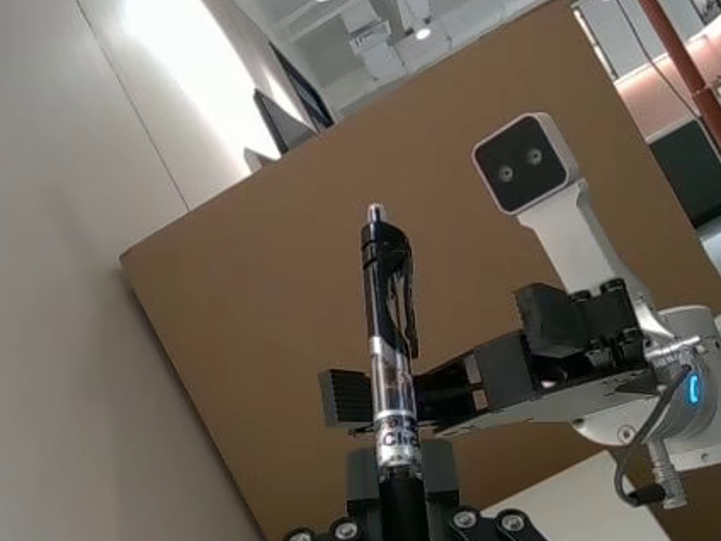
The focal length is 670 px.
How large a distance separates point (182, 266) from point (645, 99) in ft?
10.595

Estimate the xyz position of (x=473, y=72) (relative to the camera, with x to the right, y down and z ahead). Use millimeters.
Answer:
(127, -223, 742)

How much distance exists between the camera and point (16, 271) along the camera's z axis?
0.732 metres

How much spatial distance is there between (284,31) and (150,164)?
322.3 cm

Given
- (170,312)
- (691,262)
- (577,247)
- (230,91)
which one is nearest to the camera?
(577,247)

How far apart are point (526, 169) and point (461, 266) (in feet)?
1.377

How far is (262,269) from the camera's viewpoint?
813 millimetres

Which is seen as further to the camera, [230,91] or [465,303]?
[230,91]

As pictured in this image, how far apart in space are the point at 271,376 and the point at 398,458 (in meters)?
0.663

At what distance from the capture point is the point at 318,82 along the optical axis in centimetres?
460.6

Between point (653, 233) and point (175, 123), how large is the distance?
3.658ft

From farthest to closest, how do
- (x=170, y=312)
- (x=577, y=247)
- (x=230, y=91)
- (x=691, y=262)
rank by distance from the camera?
(x=230, y=91)
(x=170, y=312)
(x=691, y=262)
(x=577, y=247)

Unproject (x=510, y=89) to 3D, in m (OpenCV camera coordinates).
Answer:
(0.167, -0.201, 0.734)

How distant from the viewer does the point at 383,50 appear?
4.466 m

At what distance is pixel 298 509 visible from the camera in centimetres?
82.6

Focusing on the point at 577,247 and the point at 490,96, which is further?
the point at 490,96

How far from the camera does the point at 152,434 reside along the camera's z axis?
837mm

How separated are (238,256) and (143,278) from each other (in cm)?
13.3

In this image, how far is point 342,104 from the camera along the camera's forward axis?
15.453 ft

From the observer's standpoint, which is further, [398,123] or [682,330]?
[398,123]

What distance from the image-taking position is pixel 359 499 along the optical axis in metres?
0.168

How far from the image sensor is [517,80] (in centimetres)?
73.2

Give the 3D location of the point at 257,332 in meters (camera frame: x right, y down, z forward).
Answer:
(-0.124, 0.075, 0.819)
